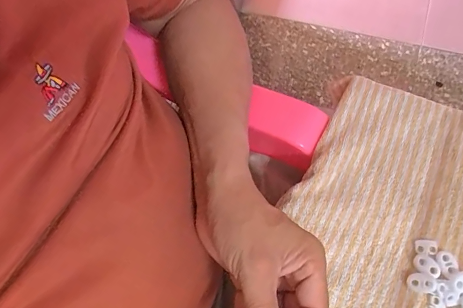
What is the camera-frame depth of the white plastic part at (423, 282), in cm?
29.5
